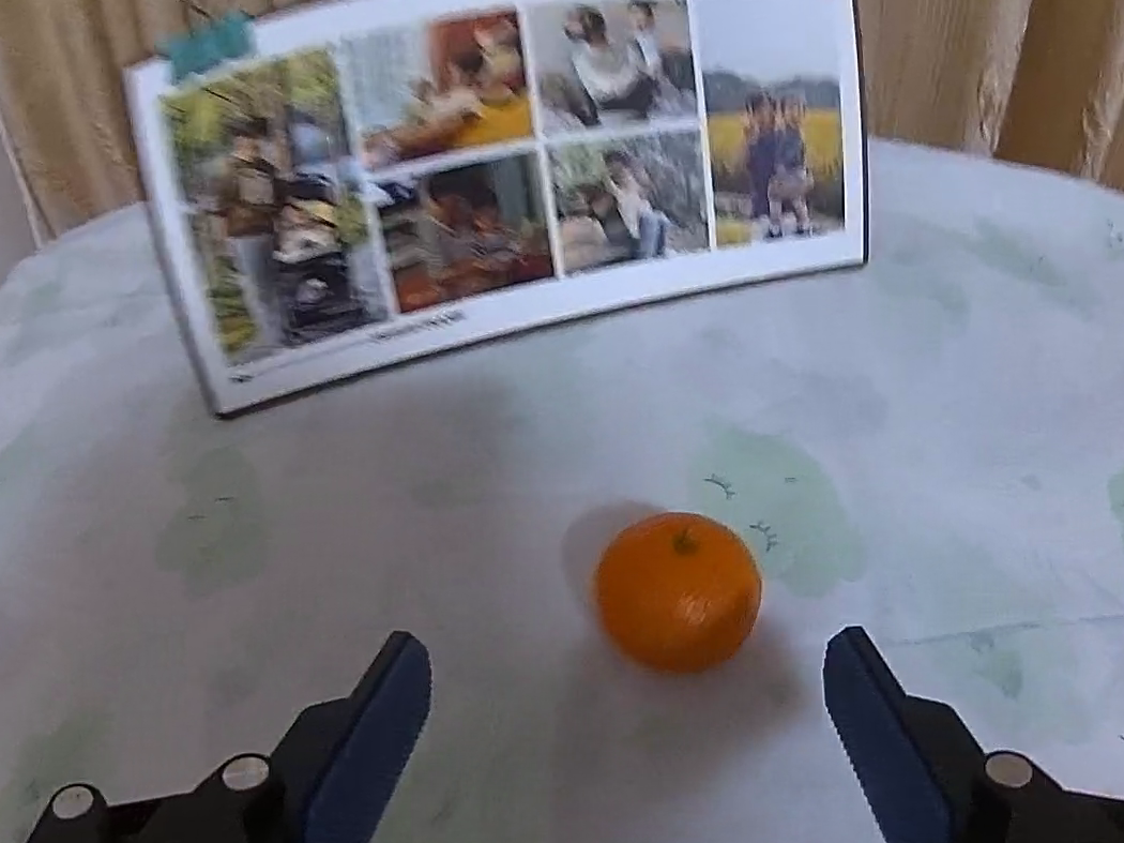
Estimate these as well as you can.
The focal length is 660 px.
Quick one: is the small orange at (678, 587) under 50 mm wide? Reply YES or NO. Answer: YES
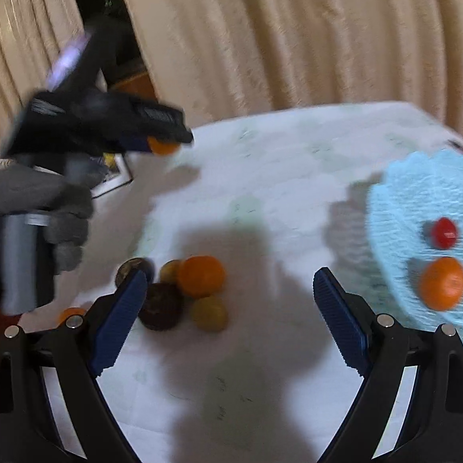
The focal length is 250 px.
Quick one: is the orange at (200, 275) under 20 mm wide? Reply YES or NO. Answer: NO
